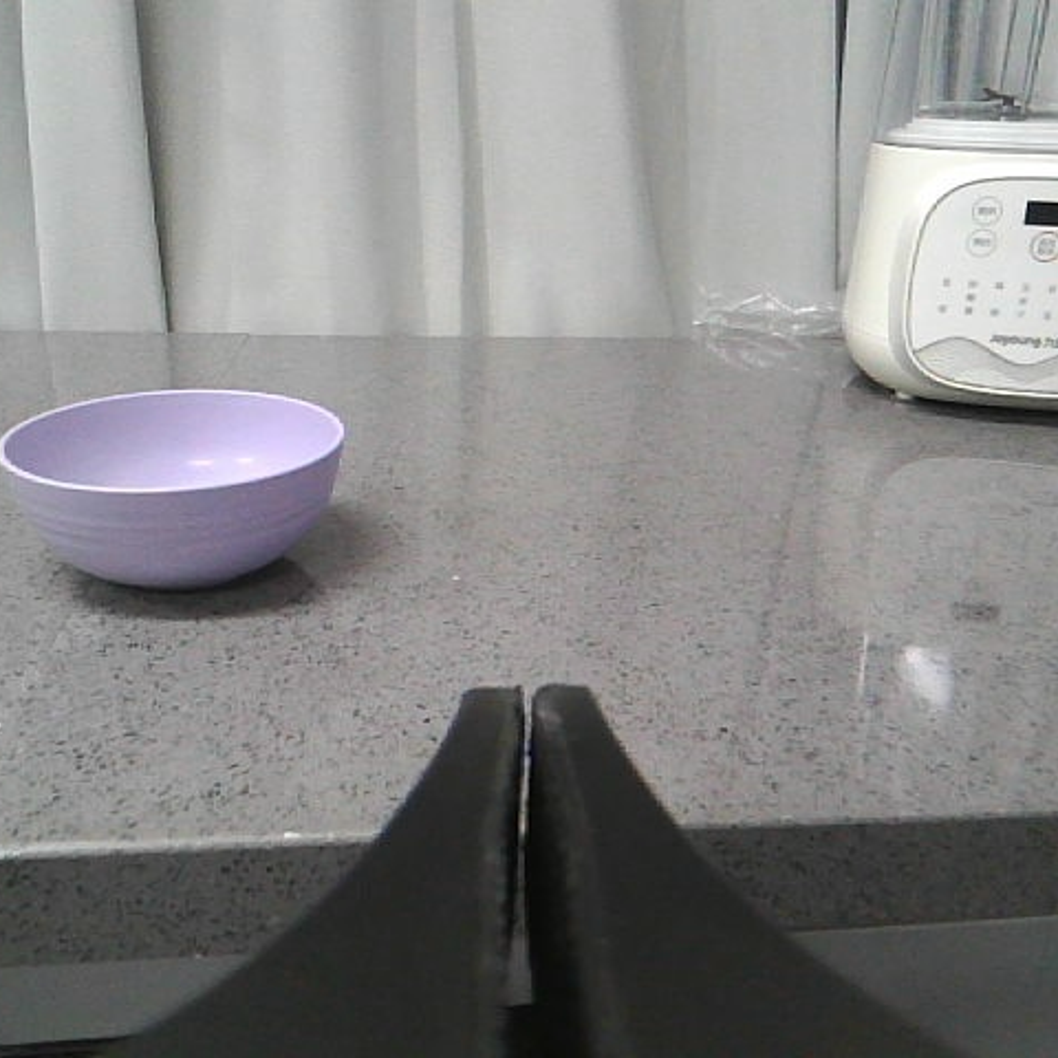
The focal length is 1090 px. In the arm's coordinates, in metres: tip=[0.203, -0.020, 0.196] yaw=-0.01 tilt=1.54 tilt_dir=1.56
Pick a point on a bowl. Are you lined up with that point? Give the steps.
Bowl: at (206, 494)
Where the gripper would land, going straight down: below the picture
Offset right in the picture ≈ -0.110 m
Offset up in the picture ≈ 0.261 m
Picture right, in the arm's axes = (cos(yaw), sin(yaw)) = (cos(-0.01), sin(-0.01)) = (1.000, -0.010)
Picture up, in the arm's axes = (-sin(yaw), cos(yaw)) = (0.010, 1.000)
Move = offset right × picture right + offset up × picture up = -0.110 × (1.000, -0.010) + 0.261 × (0.010, 1.000) = (-0.107, 0.262) m
Goal = tip + move = (0.203, -0.020) + (-0.107, 0.262) = (0.096, 0.242) m
Length of the move = √((-0.107)² + 0.262²) = 0.283 m
Lined up (within 0.02 m)? 0.283 ≥ 0.02, so no
